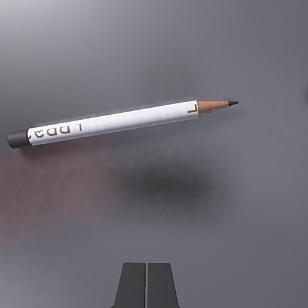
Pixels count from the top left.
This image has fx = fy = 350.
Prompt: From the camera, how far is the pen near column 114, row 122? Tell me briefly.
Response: Roughly 18 cm from the viewpoint.

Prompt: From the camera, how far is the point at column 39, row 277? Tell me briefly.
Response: Roughly 21 cm from the viewpoint.

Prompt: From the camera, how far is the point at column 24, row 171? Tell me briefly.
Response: Roughly 20 cm from the viewpoint.

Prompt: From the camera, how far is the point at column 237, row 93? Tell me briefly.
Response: Roughly 19 cm from the viewpoint.

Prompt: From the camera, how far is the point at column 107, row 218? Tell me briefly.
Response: Roughly 20 cm from the viewpoint.

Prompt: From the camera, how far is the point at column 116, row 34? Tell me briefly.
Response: Roughly 18 cm from the viewpoint.

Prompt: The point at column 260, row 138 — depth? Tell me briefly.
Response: 19 cm.

